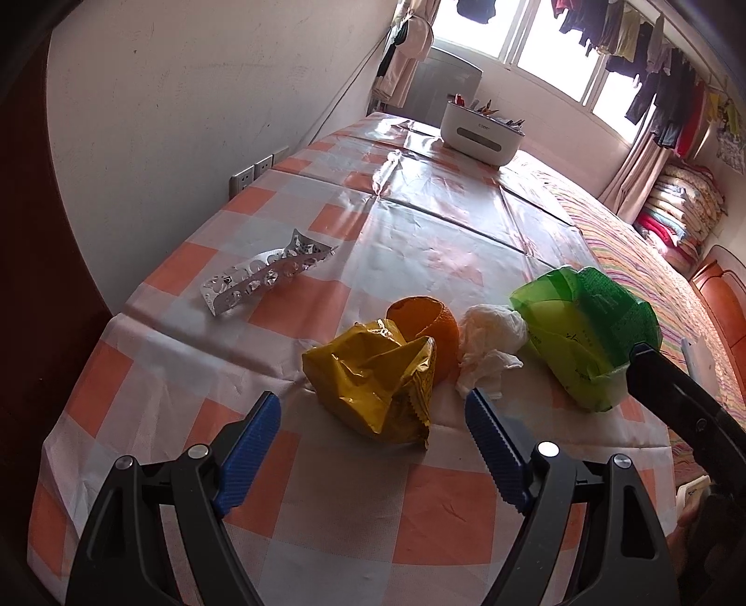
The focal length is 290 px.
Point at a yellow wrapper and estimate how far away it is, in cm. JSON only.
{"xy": [371, 377], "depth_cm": 12.9}
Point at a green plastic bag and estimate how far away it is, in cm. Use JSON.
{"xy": [583, 320], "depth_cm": 17.5}
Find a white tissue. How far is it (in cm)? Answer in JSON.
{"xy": [493, 333], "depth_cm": 16.6}
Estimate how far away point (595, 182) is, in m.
1.893
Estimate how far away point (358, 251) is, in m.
0.236
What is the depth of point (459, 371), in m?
0.176
